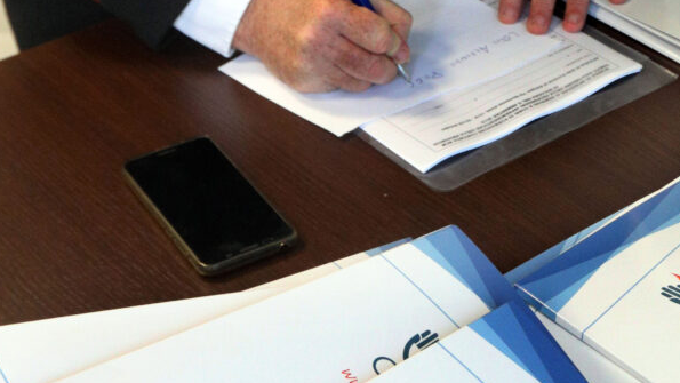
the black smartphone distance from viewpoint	1.26 metres
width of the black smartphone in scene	0.06 metres
